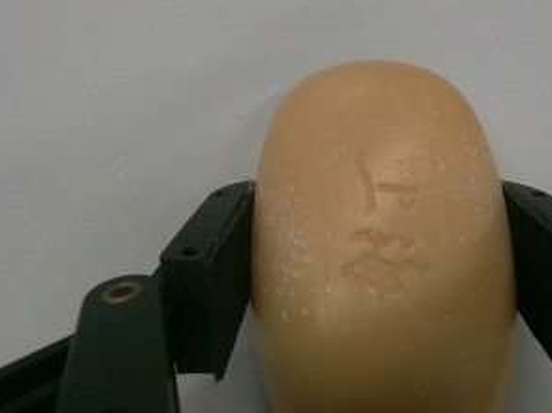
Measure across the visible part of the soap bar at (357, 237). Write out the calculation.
Actual size ≈ 5.2 cm
Endpoints: (253, 237), (509, 237)
Apparent size = 509 - 253 = 256 px
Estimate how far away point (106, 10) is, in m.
0.147
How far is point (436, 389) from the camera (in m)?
0.069
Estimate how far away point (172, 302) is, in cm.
6.7
